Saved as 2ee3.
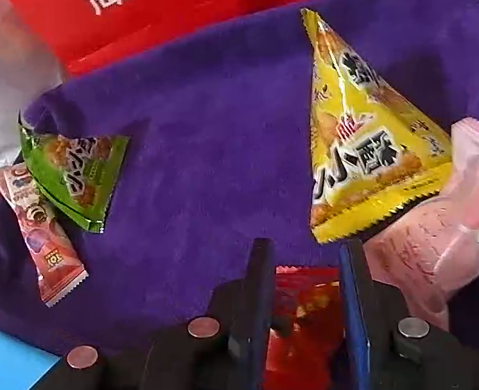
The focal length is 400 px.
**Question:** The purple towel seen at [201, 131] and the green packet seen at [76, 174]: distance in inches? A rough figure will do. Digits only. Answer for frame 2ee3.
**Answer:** 3

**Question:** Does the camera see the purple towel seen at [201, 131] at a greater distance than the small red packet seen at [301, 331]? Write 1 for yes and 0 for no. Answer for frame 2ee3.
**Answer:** 1

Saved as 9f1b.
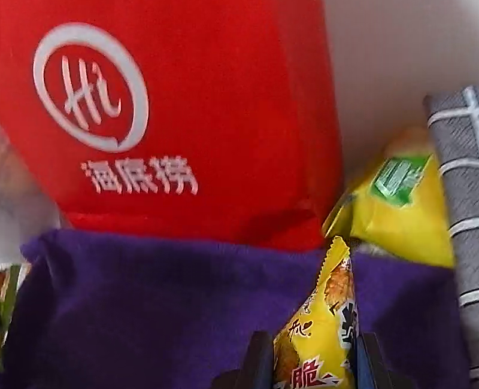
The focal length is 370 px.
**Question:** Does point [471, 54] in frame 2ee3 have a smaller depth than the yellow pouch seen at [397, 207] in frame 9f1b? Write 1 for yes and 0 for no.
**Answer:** 1

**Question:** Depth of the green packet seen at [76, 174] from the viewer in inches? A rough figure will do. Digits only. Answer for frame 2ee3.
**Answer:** 9

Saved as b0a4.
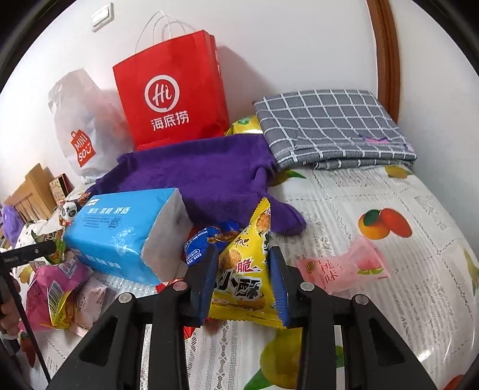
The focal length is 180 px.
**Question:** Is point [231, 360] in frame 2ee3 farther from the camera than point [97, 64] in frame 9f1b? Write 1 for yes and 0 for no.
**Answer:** 0

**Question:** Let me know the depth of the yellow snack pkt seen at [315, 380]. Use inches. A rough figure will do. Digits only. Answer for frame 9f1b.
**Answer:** 4

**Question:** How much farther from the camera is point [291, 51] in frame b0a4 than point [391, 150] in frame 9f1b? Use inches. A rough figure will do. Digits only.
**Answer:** 4

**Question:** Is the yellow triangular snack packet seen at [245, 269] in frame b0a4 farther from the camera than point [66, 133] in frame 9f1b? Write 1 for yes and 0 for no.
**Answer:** 0

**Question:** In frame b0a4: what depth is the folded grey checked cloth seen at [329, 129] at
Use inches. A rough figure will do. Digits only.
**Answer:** 12

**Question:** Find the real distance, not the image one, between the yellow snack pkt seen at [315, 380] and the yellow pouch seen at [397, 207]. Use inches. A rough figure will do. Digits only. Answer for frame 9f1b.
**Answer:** 6

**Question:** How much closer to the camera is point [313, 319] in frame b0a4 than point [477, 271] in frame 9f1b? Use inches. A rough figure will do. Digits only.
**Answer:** 4

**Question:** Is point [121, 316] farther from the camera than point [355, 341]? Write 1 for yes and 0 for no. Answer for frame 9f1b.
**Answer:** 1

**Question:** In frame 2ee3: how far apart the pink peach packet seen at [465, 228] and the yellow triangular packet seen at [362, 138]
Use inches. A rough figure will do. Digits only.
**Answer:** 2

